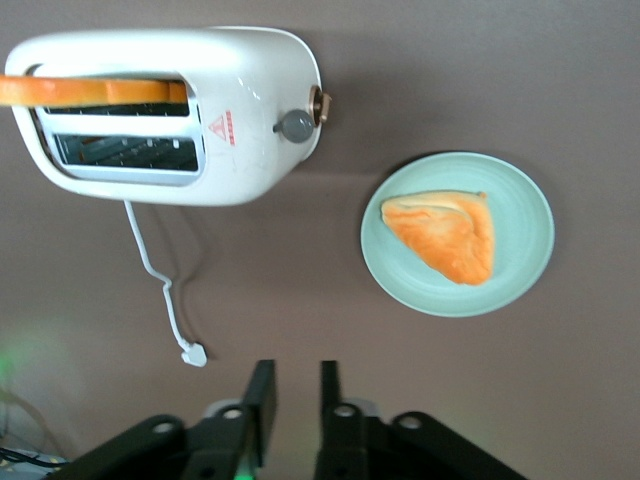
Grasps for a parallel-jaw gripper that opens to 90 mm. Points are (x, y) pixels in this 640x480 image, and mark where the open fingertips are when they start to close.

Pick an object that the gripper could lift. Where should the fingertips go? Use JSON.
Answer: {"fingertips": [[158, 301], [185, 298]]}

